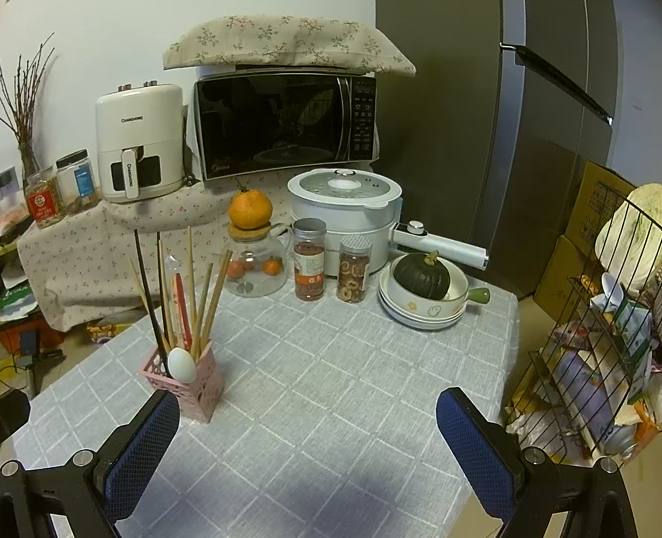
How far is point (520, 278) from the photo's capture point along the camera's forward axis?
36.13 inches

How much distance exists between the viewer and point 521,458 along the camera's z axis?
6.1cm

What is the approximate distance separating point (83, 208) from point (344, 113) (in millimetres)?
707

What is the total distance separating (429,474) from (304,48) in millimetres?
828

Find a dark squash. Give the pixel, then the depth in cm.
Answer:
(420, 276), 50.4 cm

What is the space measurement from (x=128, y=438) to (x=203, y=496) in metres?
0.315

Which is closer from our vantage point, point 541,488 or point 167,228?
point 541,488

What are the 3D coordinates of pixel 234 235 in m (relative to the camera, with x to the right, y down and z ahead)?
(-0.177, -0.065, 0.550)

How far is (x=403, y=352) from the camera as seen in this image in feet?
1.602

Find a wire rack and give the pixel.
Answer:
(608,351)

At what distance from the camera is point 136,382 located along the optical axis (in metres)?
0.394

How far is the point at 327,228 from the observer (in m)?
0.576

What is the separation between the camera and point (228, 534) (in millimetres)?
233

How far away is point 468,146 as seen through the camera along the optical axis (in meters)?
0.711

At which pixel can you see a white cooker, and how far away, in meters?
(342, 210), 0.554 meters

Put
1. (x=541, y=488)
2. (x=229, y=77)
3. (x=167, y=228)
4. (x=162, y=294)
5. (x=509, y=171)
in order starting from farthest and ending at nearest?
(x=167, y=228), (x=509, y=171), (x=229, y=77), (x=162, y=294), (x=541, y=488)

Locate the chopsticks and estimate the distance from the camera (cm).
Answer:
(191,290), 34.7 cm

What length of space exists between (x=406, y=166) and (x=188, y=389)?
0.900 metres

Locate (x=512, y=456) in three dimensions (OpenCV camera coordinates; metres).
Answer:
(0.052, 0.049, 0.063)

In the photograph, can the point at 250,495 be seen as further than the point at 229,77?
No

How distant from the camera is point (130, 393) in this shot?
1.235ft
